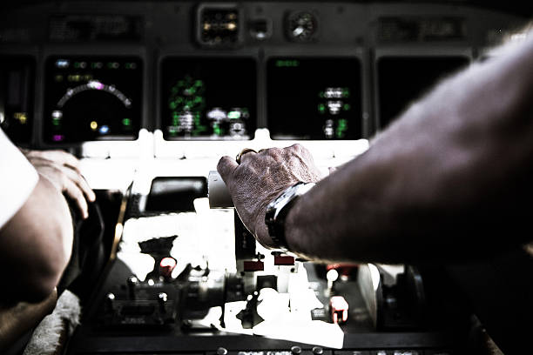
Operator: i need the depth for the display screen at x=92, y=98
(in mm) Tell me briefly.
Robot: Roughly 1332 millimetres.
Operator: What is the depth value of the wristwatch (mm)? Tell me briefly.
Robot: Roughly 733 millimetres from the viewpoint.
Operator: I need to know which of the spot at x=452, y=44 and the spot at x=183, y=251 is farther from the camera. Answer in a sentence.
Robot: I'd go with the spot at x=452, y=44.
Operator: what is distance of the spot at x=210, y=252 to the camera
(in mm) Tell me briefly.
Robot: Depth: 1071 millimetres.
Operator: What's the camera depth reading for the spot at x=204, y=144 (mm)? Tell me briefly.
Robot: 1286 millimetres from the camera.
